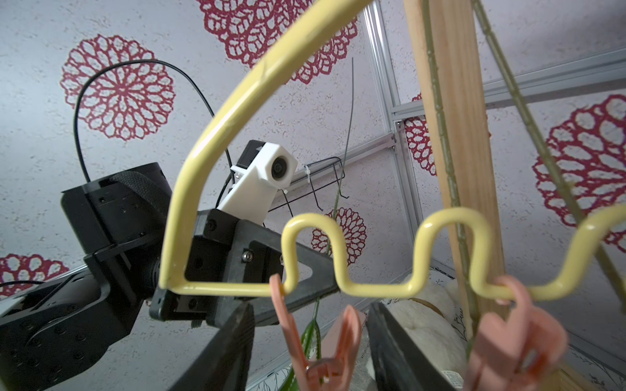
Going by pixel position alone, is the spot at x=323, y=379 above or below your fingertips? below
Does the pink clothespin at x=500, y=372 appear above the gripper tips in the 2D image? no
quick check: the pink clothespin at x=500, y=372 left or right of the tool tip right
